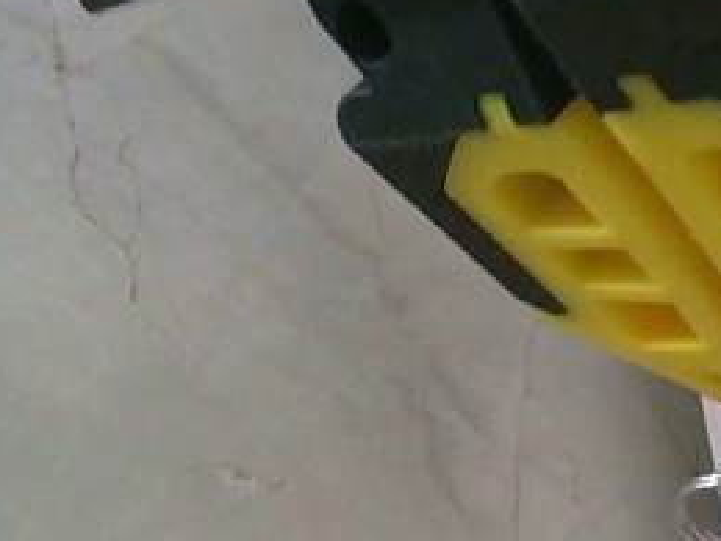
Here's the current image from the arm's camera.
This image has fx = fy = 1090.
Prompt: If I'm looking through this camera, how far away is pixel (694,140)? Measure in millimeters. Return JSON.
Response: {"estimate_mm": 83}

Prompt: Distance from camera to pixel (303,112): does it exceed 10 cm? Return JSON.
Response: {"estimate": true}

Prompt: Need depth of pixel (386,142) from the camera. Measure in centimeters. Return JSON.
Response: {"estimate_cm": 10.6}

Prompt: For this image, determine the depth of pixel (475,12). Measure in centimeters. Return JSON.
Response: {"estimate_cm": 8.7}

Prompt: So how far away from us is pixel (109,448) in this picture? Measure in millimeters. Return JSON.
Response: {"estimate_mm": 188}

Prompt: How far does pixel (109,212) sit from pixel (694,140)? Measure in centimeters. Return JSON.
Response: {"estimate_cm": 14.7}

